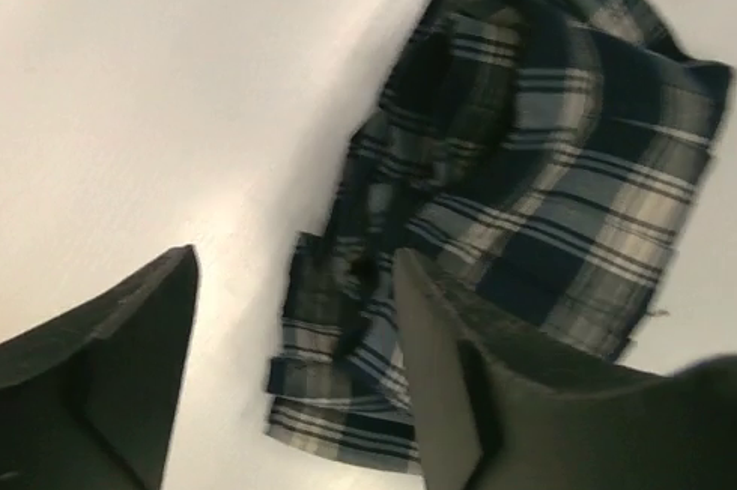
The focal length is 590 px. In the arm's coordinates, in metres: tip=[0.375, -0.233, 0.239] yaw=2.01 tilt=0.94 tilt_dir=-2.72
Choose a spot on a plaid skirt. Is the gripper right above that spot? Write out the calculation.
Plaid skirt: at (531, 151)
Going straight down, the gripper lands at: (302, 238)
Error right in the picture ≈ 0.114 m
Error up in the picture ≈ 0.044 m
Picture right, in the arm's axes = (cos(yaw), sin(yaw)) = (cos(2.01), sin(2.01)) = (-0.425, 0.905)
Picture up, in the arm's axes = (-sin(yaw), cos(yaw)) = (-0.905, -0.425)
Move = error right * picture right + error up * picture up = 0.114 * (-0.425, 0.905) + 0.044 * (-0.905, -0.425) = (-0.088, 0.084) m
Goal = tip + move = (0.375, -0.233) + (-0.088, 0.084) = (0.287, -0.149) m
Distance to move = sqrt((-0.088)^2 + 0.084^2) = 0.122 m
Lined up (within 0.02 m)? 0.122 >= 0.02, so no
